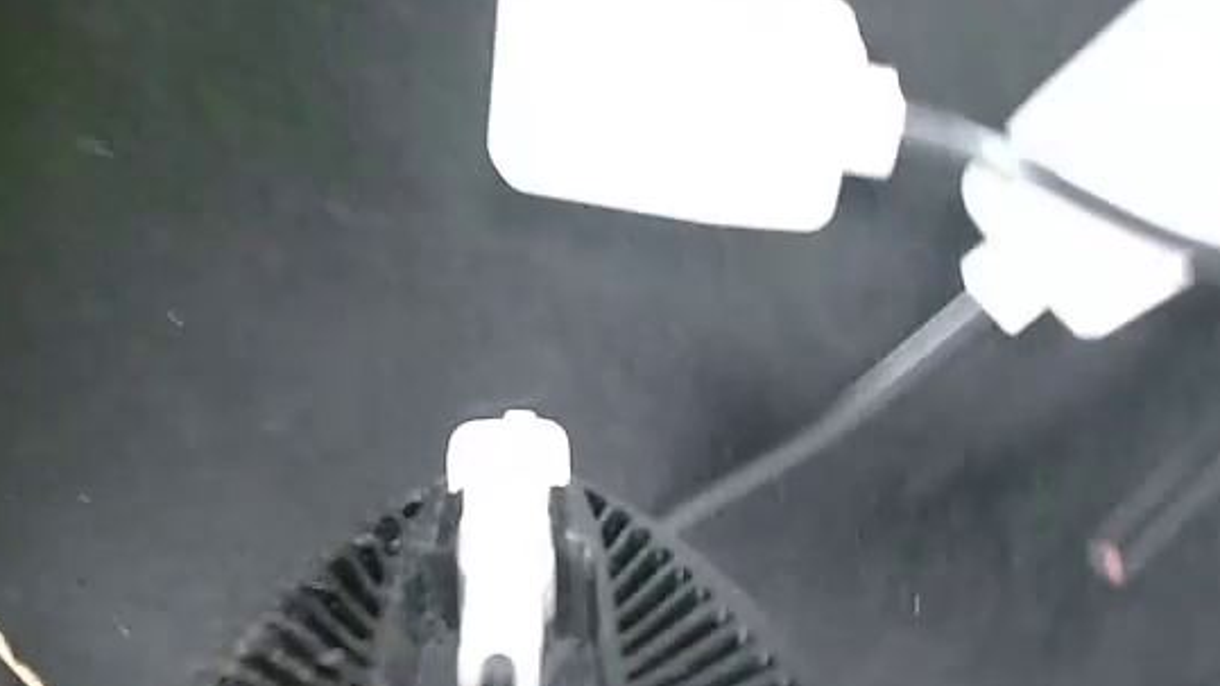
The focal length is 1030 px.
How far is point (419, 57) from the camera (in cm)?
16.4
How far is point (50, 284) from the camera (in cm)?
18.3
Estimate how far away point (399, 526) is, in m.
0.121
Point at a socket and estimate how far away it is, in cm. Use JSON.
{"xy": [668, 89], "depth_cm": 15.5}
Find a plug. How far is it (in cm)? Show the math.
Position in the image: (510, 558)
Opposite edges: (458, 563), (555, 563)
Size in the image = 555 - 458 = 97 px
Real size ≈ 1.1 cm
Depth = focal length · real size / size in the image = 1030 · 1.1 / 97 = 11.7 cm
